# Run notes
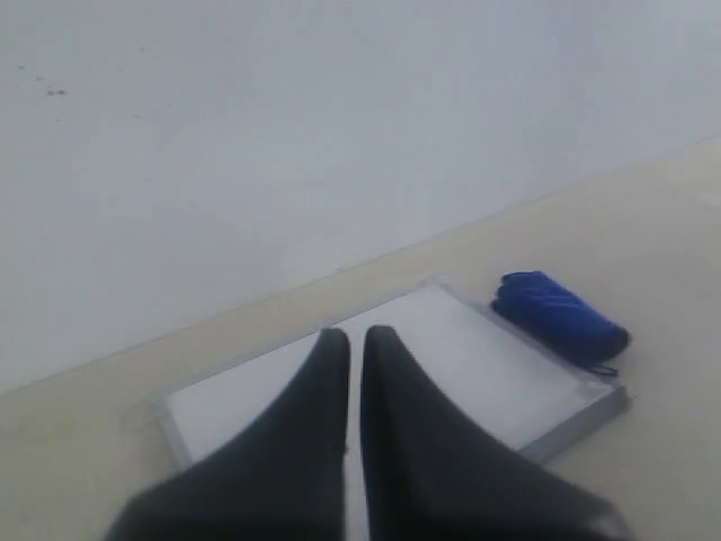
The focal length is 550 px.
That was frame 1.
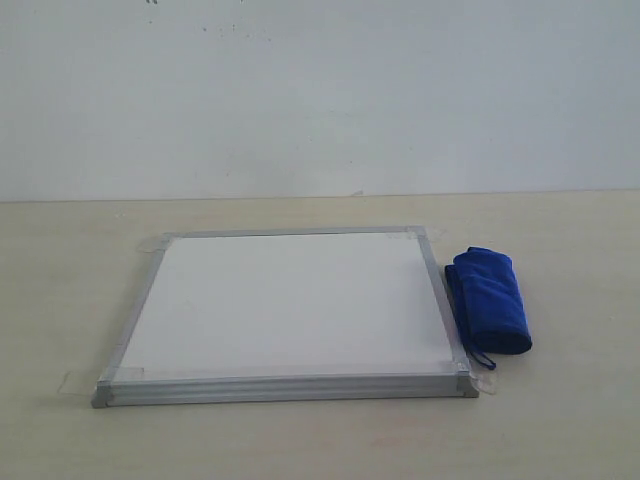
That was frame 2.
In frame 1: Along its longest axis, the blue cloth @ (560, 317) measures 161 millimeters.
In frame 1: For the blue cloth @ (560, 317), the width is 70 millimeters.
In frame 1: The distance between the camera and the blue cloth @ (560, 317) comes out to 639 millimeters.
